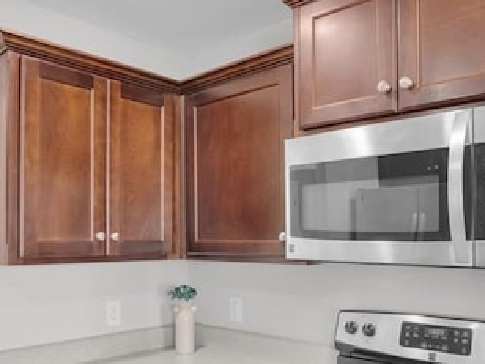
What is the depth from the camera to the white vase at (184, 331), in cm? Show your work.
Edges: (184, 301), (184, 355)
Actual span parallel to the image plane ≈ 26.3 cm
Span in pixels = 355 - 301 = 54 px
Focal length ≈ 510 px
Distance from the camera = focal length × actual span / span in pixels = 510 × 26.3 / 54 = 248.4 cm
